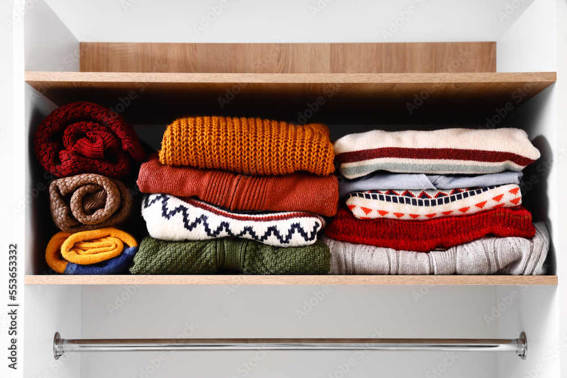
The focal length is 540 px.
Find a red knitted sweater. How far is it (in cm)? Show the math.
Pixel: (430, 230)
Endpoints: (325, 233), (532, 225)
Apparent size = sqrt((532 - 325)**2 + (233 - 225)**2) = 207 px
Actual size ~ 35.4 cm
Depth = focal length * actual size / apparent size = 540 * 35.4 / 207 = 92.3 cm
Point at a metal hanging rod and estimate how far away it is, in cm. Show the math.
Pixel: (291, 345)
Endpoints: (53, 345), (526, 345)
Apparent size = 526 - 53 = 473 px
Actual size ~ 87.2 cm
Depth = focal length * actual size / apparent size = 540 * 87.2 / 473 = 99.6 cm
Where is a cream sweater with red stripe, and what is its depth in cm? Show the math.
Pixel: (435, 152)
Endpoints: (335, 153), (537, 150)
Apparent size = sqrt((537 - 335)**2 + (153 - 150)**2) = 202 px
Actual size ~ 34.1 cm
Depth = focal length * actual size / apparent size = 540 * 34.1 / 202 = 91.2 cm
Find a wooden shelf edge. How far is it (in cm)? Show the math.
Pixel: (290, 279)
Endpoints: (28, 279), (556, 283)
Apparent size = sqrt((556 - 28)**2 + (283 - 279)**2) = 528 px
Actual size ~ 85.5 cm
Depth = focal length * actual size / apparent size = 540 * 85.5 / 528 = 87.4 cm
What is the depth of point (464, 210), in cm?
91.9
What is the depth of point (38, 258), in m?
0.913
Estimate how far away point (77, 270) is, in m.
0.892
